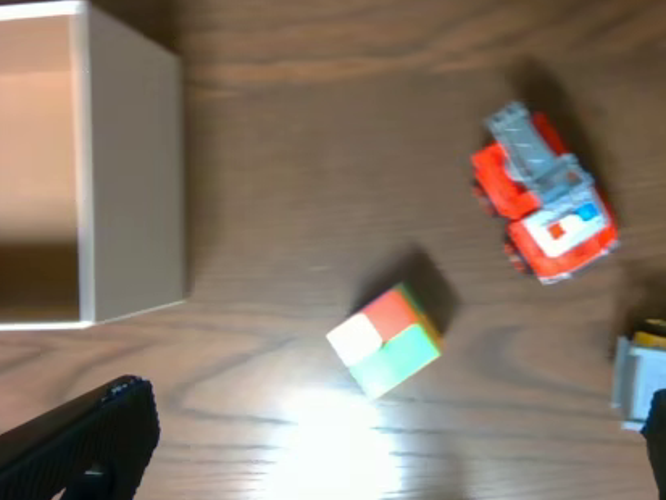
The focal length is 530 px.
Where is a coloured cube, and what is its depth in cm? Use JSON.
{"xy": [386, 341], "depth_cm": 32.0}
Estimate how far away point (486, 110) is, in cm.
36.2
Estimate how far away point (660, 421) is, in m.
0.091
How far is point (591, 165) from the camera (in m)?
0.353
